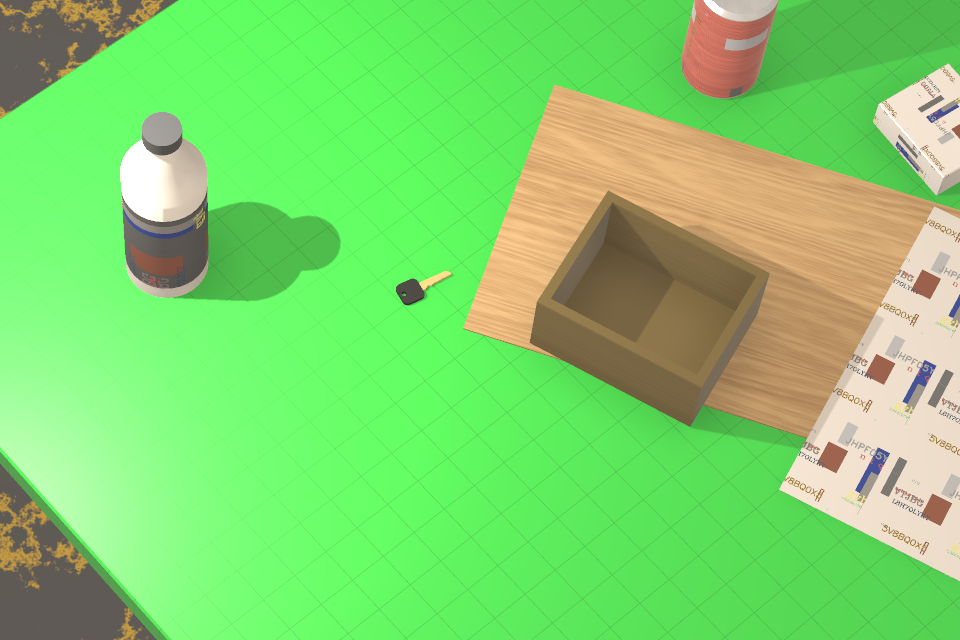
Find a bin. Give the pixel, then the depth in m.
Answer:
(648,308), 2.452 m

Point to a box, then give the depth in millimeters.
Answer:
(926, 127), 2523 millimeters

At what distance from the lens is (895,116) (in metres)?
2.527

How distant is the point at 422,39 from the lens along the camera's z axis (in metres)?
2.566

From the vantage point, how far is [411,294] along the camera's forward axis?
8.020ft

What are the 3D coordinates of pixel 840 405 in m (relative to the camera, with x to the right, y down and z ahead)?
(0.284, 0.067, 2.425)

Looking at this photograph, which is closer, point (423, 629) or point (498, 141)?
point (423, 629)

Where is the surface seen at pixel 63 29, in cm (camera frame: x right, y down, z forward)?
(-49.0, -34.2, 361.8)

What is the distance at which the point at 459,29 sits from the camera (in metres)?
2.573

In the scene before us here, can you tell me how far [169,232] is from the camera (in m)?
2.342

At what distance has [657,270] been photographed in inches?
97.20

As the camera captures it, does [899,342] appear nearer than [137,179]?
No

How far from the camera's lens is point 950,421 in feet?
7.957

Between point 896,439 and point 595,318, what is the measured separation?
0.255 metres

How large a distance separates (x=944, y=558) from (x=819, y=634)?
120mm

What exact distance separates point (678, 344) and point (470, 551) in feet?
0.808

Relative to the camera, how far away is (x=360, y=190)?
249.1 centimetres
